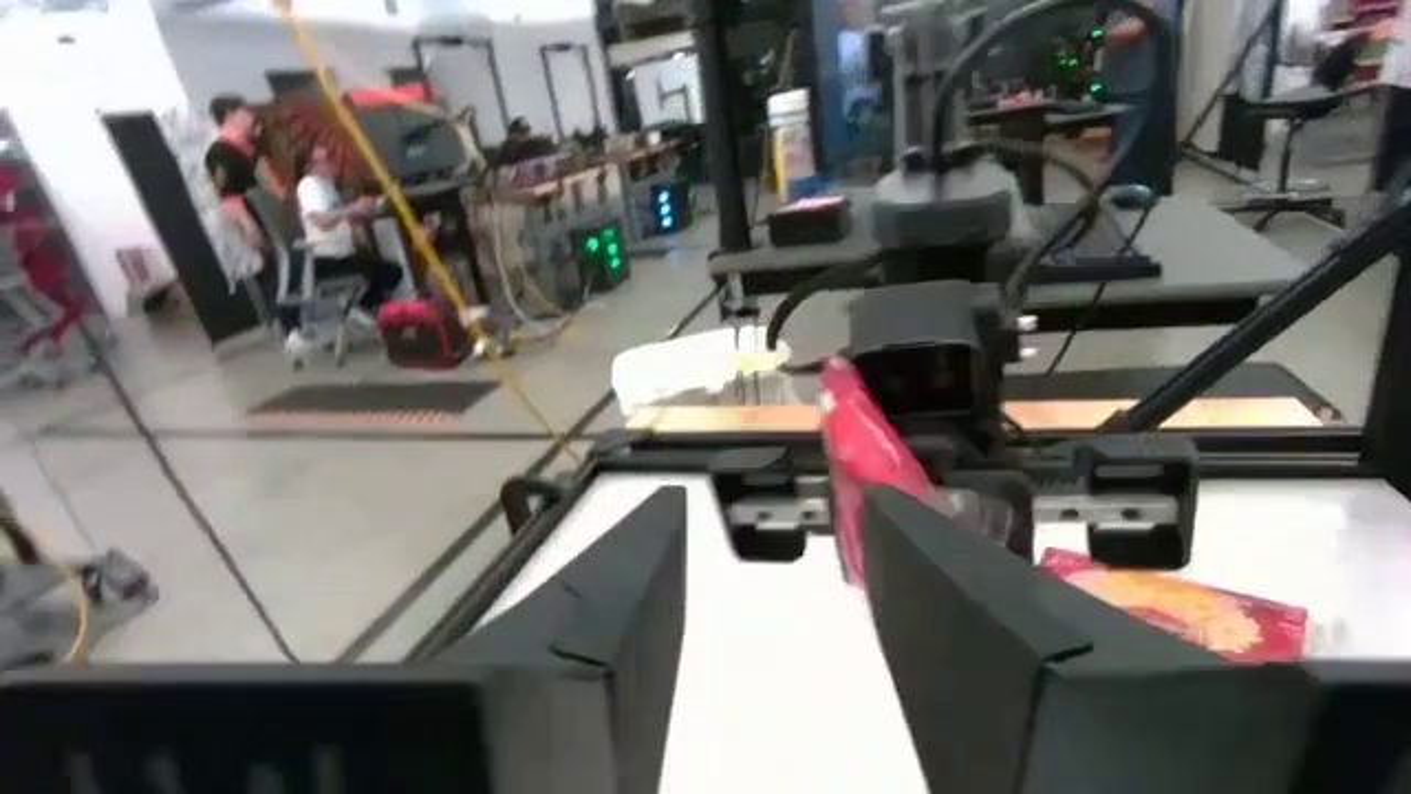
1. What's the bag near x=428, y=342's width?
About 0.52 metres.
